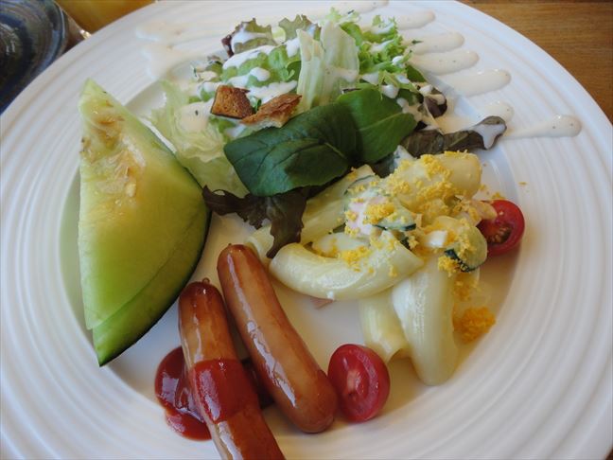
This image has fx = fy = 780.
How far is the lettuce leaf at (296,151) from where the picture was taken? About 314 mm.
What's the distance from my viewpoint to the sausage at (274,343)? About 278 mm from the camera.
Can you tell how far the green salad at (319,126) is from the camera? The depth is 322 mm.
